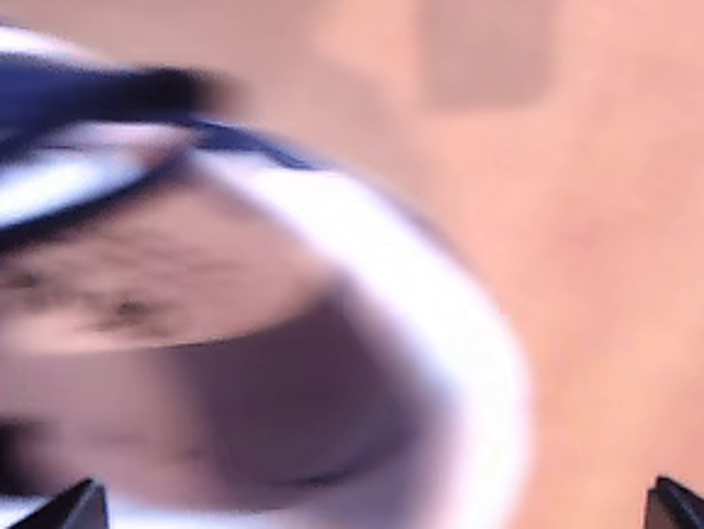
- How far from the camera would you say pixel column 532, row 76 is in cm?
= 26.5
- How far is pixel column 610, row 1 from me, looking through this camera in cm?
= 26.6
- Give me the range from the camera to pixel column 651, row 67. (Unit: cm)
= 26.9
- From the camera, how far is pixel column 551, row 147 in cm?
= 26.7
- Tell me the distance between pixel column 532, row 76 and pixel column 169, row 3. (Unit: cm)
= 8.7
